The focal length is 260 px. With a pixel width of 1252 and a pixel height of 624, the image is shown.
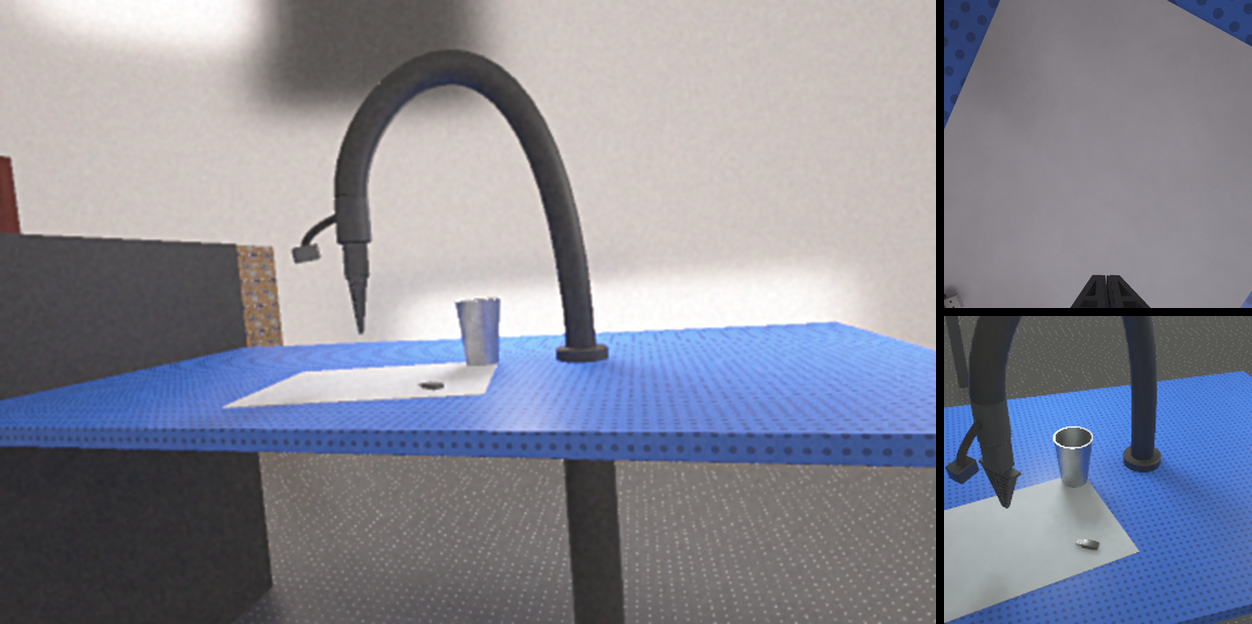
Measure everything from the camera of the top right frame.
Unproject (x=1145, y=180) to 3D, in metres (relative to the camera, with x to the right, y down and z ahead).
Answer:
(0.036, 0.020, 0.198)

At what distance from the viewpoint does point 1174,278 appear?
0.204 meters

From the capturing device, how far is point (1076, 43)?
190 millimetres

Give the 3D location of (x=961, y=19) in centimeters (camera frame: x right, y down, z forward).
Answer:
(-9.9, -9.7, 19.1)

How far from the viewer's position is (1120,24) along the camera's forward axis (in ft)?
0.621

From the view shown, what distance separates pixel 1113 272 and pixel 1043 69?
16.4 centimetres

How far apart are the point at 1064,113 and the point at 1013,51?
57 millimetres

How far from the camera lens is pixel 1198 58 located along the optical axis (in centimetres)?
19.1

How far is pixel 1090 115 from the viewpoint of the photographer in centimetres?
19.4

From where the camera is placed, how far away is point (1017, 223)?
7.90 inches

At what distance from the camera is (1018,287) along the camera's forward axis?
0.205 m

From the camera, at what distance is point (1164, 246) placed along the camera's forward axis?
20.2 cm

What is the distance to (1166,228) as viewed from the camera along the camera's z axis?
201 millimetres

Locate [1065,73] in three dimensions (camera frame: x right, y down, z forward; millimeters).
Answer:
(-24, -58, 192)
